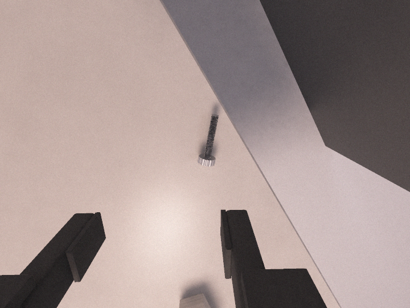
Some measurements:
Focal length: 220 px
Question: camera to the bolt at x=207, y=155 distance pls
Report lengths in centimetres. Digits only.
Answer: 23.5

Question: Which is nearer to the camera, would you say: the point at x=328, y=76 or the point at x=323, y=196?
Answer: point at x=328, y=76

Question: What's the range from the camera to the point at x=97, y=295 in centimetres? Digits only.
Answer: 31.5

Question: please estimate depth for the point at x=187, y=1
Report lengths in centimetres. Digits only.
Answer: 79.8

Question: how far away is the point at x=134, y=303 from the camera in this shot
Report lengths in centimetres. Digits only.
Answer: 32.2

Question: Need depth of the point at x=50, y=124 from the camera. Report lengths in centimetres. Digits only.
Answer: 23.1

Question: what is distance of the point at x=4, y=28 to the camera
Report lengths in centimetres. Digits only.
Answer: 20.1

